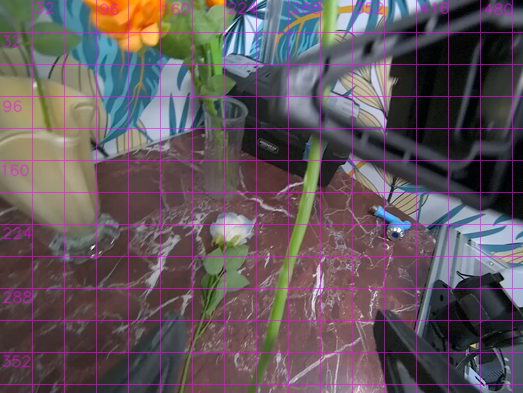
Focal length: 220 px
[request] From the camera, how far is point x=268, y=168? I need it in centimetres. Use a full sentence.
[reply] Point x=268, y=168 has a depth from the camera of 63.0 cm.
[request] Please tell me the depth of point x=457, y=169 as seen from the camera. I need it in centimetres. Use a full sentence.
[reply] Point x=457, y=169 has a depth from the camera of 6.8 cm.
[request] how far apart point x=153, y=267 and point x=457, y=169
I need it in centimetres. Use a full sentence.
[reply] The real-world distance between point x=153, y=267 and point x=457, y=169 is approximately 43.3 cm.
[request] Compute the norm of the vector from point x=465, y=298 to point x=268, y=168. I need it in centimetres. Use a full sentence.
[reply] Point x=465, y=298 and point x=268, y=168 sit about 48.6 cm from each other.
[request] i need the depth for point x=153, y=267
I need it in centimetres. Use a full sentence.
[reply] The range from the camera to point x=153, y=267 is 39.8 cm.
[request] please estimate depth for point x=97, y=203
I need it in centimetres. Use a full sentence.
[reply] The z-distance from the camera to point x=97, y=203 is 37.3 cm.
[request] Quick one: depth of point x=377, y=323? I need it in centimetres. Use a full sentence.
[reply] In this image, the depth of point x=377, y=323 is roughly 9.0 cm.
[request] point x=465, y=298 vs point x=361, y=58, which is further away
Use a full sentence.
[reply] Out of point x=465, y=298 and point x=361, y=58, the one further from the camera is point x=465, y=298.
